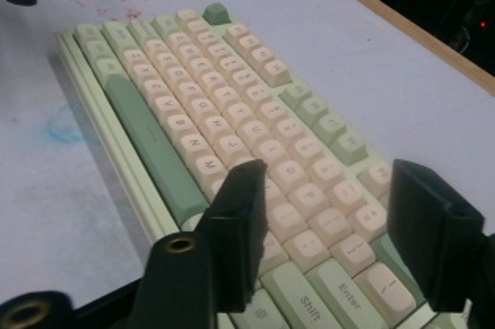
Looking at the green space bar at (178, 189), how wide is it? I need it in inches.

Roughly 0.7 inches.

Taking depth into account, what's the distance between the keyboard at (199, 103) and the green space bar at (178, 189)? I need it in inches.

Estimated: 2.7 inches.

